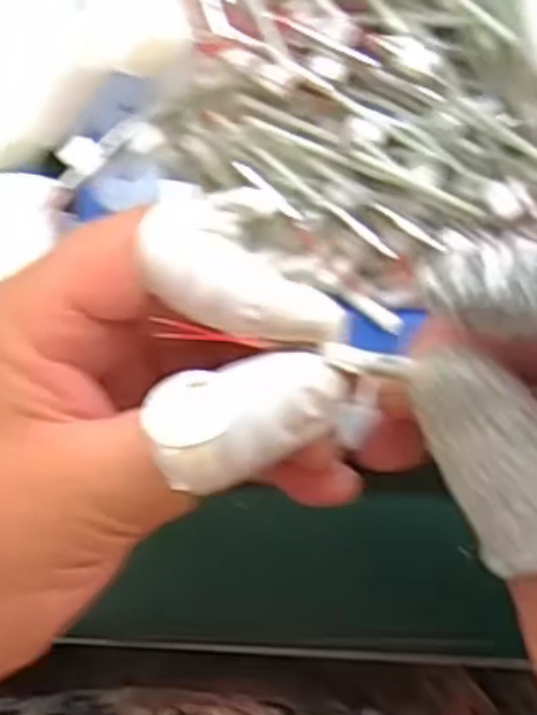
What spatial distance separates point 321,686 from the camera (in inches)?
14.05

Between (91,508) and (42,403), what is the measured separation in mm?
25

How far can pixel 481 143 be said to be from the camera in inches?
10.67

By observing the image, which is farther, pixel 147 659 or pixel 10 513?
pixel 147 659

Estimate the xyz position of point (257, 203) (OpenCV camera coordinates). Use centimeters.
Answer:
(-0.3, -4.5, 27.8)

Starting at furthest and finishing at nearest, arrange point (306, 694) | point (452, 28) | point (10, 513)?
point (306, 694)
point (452, 28)
point (10, 513)

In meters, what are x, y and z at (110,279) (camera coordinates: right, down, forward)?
(-0.035, -0.017, 0.210)

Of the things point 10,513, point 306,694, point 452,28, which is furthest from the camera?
point 306,694

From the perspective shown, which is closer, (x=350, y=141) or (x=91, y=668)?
(x=350, y=141)

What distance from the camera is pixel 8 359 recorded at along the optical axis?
0.682ft

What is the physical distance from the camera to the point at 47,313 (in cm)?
20.9

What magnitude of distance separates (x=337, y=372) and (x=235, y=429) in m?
0.026

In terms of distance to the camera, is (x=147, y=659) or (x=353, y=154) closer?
(x=353, y=154)

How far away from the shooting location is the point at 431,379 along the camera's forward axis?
0.209 metres

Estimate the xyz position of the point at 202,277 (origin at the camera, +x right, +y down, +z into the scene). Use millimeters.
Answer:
(-14, -17, 207)

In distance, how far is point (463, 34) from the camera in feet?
0.877

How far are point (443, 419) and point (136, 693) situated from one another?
0.572ft

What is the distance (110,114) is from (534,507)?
0.163m

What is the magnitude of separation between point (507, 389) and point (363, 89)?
0.344 feet

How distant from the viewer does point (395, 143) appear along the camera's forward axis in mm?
272

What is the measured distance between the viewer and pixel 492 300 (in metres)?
0.197

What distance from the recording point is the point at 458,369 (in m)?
0.207
